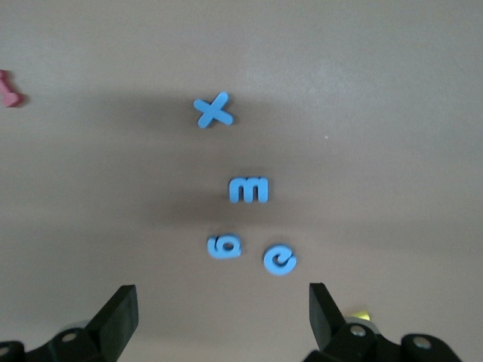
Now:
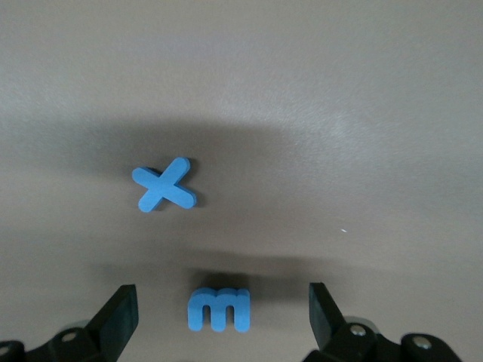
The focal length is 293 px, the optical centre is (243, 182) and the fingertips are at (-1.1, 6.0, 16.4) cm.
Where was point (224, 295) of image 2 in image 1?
[251, 178]
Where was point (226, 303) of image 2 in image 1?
[252, 183]
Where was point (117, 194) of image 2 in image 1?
[184, 117]
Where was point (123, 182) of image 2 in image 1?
[188, 109]
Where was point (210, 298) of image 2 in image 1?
[242, 180]
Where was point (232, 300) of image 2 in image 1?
[256, 181]
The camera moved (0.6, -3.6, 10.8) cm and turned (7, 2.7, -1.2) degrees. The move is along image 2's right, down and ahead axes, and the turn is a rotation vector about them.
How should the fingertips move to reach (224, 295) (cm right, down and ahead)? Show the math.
Match in image 1: (251, 178)
Lens distortion: small
Corrected for the turn = (251, 178) rotated by (-7, -2.7, 1.2) degrees = (237, 214)
Shift in y = 214 - 295 = -81 px
Pixels from centre = 214 - 182 = 32 px
Depth = (focal length · move down - pixels from centre · move ahead) / shift = (293 · (-3.6) - 32 · 10.8) / (-81) = (-1054.8 - 345.6) / (-81) = -1400.4 / (-81) = 17.3 cm
Right of the camera = (x - centre x) · depth / focal length = (224 - 243) · 17.3 / 293 = -1.1 cm
Down from the camera = (y - centre y) · depth / focal length = (295 - 182) · 17.3 / 293 = 6.7 cm
From the fingertips = (right, down, depth) - fingertips = (-1.1, 6.7, 17.3) - (-1.1, 6.0, 16.4) = (0.0, 0.7, 0.9) cm
Between the fingers? maybe
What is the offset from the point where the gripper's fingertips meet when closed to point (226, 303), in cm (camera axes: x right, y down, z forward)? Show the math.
Match in image 1: (252, 183)
Lens distortion: small
Corrected for the turn = (252, 183) rotated by (-7, -2.7, 1.2) degrees = (238, 219)
Shift in y = 219 - 303 = -84 px
Pixels from centre = 219 - 182 = 37 px
Depth = (focal length · move down - pixels from centre · move ahead) / shift = (293 · (-3.6) - 37 · 10.8) / (-84) = (-1054.8 - 399.6) / (-84) = -1454.4 / (-84) = 17.3 cm
Right of the camera = (x - centre x) · depth / focal length = (226 - 243) · 17.3 / 293 = -1.0 cm
Down from the camera = (y - centre y) · depth / focal length = (303 - 182) · 17.3 / 293 = 7.1 cm
From the fingertips = (right, down, depth) - fingertips = (-1.0, 7.1, 17.3) - (-1.1, 6.0, 16.4) = (0.1, 1.1, 0.9) cm
Between the fingers? maybe
